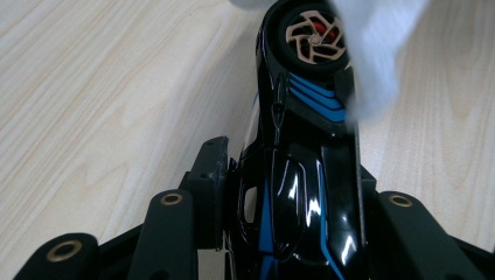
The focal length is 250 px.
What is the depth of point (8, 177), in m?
0.139
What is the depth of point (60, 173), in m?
0.139
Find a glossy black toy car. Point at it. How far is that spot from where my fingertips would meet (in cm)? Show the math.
Where the fingertips would meet: pixel (269, 156), depth: about 11.4 cm
Glossy black toy car: pixel (295, 233), depth: about 6.6 cm
Forward = object depth - fingertip depth = 6.6 - 11.4 = -4.8 cm
Right of the fingertips: about 0.3 cm
Down from the fingertips: about 1.7 cm
Total distance = sqrt(forward^2 + right^2 + down^2) = sqrt((-4.8)^2 + 0.3^2 + 1.7^2) = 5.1 cm
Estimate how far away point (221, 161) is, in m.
0.085
